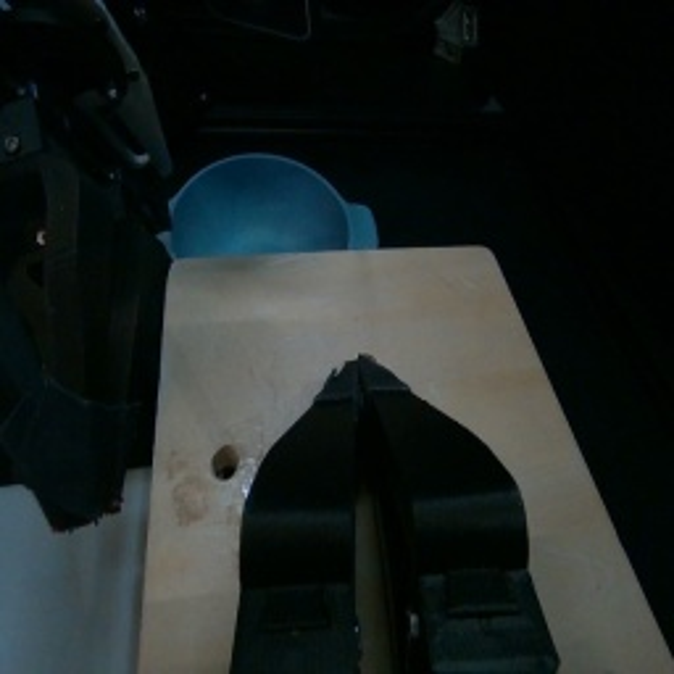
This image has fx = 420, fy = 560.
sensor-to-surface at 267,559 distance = 7.2cm.
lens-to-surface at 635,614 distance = 11.4cm.
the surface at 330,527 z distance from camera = 7.3cm.
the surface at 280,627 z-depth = 6.9cm.
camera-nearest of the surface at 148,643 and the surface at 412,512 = The surface at 412,512.
